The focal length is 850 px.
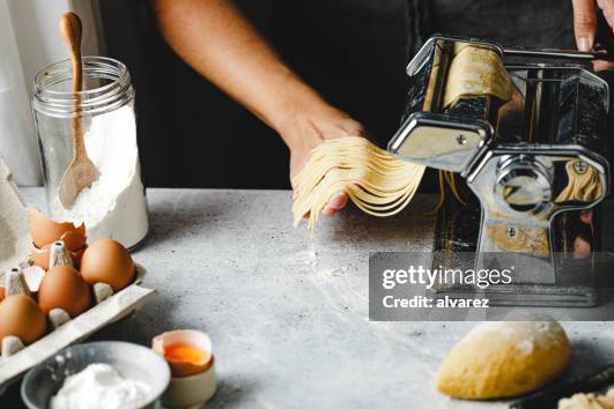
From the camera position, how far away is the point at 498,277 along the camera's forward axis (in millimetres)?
1116

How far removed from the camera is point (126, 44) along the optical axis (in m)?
1.75

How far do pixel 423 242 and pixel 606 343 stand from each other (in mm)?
310

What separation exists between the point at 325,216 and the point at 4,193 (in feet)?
1.60

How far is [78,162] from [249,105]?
395 mm

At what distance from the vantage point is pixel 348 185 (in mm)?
1207

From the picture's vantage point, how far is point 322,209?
123cm

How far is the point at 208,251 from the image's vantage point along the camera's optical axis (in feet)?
4.16

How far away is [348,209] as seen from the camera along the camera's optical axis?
134cm

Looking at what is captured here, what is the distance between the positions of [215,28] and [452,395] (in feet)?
2.88

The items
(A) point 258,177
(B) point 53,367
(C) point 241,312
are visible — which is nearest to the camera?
(B) point 53,367

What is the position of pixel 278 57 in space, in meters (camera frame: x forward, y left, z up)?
(1.56, 0.05, 0.27)

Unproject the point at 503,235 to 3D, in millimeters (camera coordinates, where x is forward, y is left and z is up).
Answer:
(1074, -248, -39)

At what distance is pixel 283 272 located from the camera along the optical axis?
1.21m

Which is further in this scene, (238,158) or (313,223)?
(238,158)

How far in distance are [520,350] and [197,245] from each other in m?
0.53

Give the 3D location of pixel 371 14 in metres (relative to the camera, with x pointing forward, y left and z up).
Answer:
(1.66, -0.13, 0.37)

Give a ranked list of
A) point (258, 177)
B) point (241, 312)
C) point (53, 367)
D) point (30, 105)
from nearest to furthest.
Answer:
point (53, 367)
point (241, 312)
point (30, 105)
point (258, 177)

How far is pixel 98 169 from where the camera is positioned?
49.2 inches

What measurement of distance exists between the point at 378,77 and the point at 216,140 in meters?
0.49

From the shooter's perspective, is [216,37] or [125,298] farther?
[216,37]

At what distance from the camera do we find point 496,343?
3.15 feet

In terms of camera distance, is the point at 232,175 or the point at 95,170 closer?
the point at 95,170
